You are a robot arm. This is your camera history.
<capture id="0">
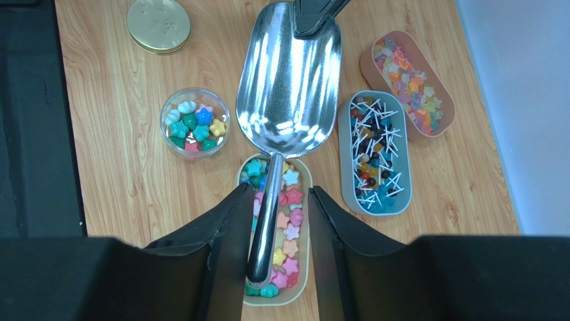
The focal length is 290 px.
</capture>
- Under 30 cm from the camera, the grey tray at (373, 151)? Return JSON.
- {"value": false}
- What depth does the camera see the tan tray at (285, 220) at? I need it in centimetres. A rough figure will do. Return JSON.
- {"value_cm": 40}
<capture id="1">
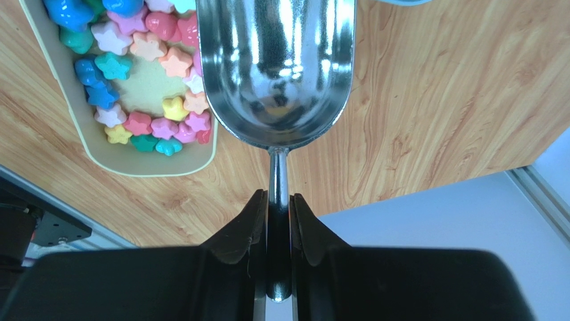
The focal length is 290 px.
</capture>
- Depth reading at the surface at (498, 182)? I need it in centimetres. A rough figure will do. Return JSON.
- {"value_cm": 57}
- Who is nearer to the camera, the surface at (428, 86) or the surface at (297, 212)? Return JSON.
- {"value": "surface at (297, 212)"}
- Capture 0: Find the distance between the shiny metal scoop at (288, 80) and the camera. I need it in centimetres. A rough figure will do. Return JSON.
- {"value_cm": 16}
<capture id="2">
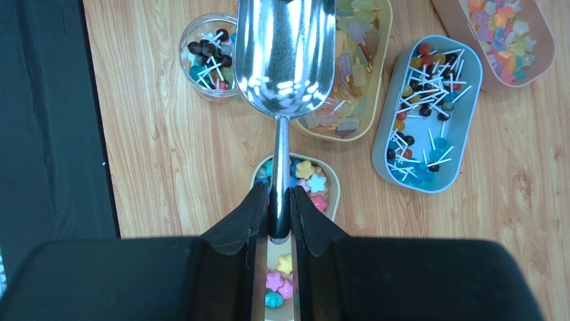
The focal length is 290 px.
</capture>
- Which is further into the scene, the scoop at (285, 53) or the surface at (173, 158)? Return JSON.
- {"value": "surface at (173, 158)"}
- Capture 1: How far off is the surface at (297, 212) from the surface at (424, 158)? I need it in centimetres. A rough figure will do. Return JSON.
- {"value_cm": 39}
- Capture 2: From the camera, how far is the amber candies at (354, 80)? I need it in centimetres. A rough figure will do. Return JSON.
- {"value_cm": 36}
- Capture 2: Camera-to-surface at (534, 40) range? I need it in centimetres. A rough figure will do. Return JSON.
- {"value_cm": 39}
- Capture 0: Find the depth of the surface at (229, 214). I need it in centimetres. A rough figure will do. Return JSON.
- {"value_cm": 10}
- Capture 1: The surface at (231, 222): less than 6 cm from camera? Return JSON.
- {"value": false}
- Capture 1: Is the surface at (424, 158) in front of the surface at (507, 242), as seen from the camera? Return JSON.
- {"value": true}
